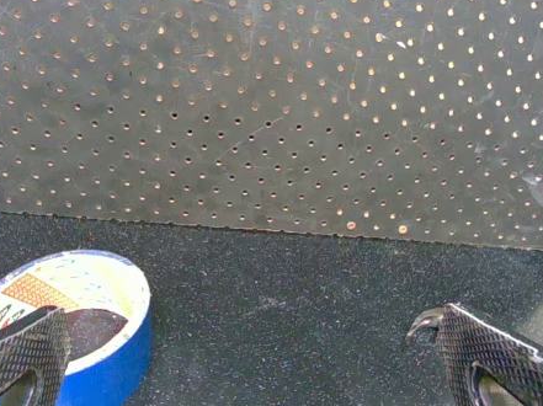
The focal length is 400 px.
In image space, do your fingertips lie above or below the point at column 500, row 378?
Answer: Above
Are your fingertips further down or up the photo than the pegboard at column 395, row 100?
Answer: Down
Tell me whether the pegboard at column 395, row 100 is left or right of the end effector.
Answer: Right
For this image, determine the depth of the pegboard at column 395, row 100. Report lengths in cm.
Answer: 32 cm
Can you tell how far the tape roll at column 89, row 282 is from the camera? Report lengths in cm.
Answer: 26 cm
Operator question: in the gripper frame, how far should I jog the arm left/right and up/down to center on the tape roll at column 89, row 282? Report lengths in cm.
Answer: Left by 11 cm and down by 10 cm
